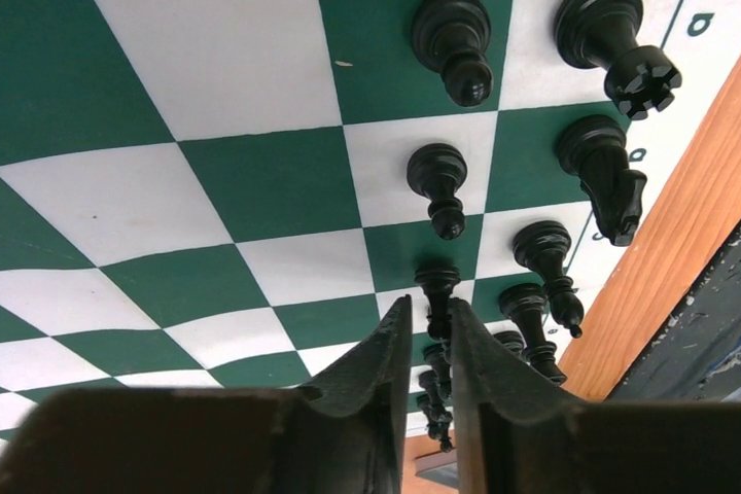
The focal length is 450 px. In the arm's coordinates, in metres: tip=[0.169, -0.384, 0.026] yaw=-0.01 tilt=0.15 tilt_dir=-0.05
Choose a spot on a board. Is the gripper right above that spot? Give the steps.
Board: pixel (214, 239)
Where the gripper would land: (429, 288)
Error right in the picture ≈ -0.061 m
Error up in the picture ≈ 0.030 m
Picture right, in the arm's axes = (cos(yaw), sin(yaw)) = (cos(-0.01), sin(-0.01)) = (1.000, -0.010)
Picture up, in the arm's axes = (-sin(yaw), cos(yaw)) = (0.010, 1.000)
Move = error right · picture right + error up · picture up = -0.061 · (1.000, -0.010) + 0.030 · (0.010, 1.000) = (-0.061, 0.031) m
Goal = tip + move = (0.169, -0.384) + (-0.061, 0.031) = (0.108, -0.353) m
Distance to move = √((-0.061)² + 0.031²) = 0.068 m
Lined up (within 0.02 m)? 0.068 ≥ 0.02, so no
